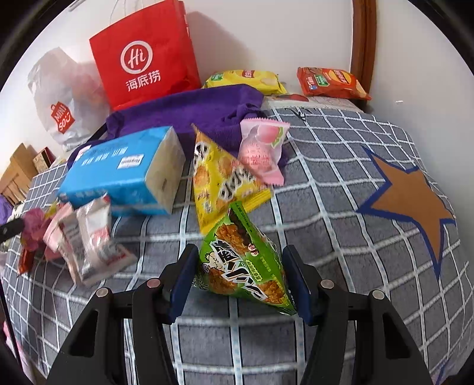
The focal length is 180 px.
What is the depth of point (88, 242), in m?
0.115
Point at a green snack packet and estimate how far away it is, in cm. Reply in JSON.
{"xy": [240, 262], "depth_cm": 8.7}
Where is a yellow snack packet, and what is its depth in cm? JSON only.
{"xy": [265, 82], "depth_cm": 34.0}
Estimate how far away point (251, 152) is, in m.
0.179
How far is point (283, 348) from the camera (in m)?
0.088
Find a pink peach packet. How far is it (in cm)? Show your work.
Position in the image: (264, 135)
Endpoints: (239, 148), (281, 152)
Size in the image = √((281 − 239)² + (152 − 148)²) = 42 px
Physical size ≈ 4.3 cm
Depth = focal length × physical size ÷ size in the image = 180 × 4.3 ÷ 42 = 18.4 cm
